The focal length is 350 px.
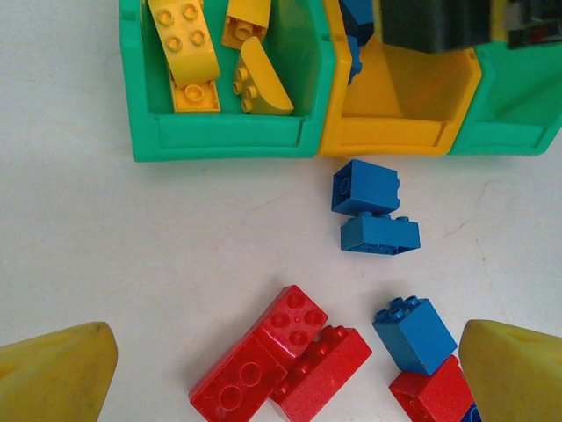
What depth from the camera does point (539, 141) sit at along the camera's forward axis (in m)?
0.315

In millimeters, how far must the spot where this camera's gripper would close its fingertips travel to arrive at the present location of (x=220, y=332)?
136

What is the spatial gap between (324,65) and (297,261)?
13.1 cm

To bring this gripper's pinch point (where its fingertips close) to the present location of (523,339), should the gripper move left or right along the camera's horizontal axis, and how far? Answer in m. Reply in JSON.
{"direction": "right", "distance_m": 0.053}

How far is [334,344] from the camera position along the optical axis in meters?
0.209

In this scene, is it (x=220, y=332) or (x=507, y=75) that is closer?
(x=220, y=332)

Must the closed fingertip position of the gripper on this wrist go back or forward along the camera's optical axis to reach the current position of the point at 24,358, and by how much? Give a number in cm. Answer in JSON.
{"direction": "back", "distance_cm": 2.2}

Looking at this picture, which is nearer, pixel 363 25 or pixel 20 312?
pixel 20 312

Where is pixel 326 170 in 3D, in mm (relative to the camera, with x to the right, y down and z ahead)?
(36, -32, 278)

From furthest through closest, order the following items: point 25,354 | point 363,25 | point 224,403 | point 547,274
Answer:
1. point 547,274
2. point 363,25
3. point 224,403
4. point 25,354

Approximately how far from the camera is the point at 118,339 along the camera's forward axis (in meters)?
0.198

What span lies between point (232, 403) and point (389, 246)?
14.6cm

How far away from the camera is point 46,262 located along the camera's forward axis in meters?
0.198

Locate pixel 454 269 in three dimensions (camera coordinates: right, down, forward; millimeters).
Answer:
(146, 50, 290)

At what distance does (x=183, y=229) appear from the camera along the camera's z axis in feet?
0.749

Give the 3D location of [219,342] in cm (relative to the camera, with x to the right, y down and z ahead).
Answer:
(-3.9, 8.2, 21.5)

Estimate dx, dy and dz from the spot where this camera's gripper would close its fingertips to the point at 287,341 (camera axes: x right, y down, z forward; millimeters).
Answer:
(2, 45, 116)

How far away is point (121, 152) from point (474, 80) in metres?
0.256

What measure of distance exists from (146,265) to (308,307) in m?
0.105

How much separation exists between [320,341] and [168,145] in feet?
0.504

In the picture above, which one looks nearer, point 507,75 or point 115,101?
point 115,101

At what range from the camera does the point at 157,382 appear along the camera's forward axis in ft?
0.648

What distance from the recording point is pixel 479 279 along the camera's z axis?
295 millimetres

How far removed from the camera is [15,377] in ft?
0.211

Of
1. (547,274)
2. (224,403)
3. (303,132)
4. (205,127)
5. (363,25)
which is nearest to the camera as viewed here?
(224,403)

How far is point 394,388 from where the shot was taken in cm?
23.6

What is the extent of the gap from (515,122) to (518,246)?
123 millimetres
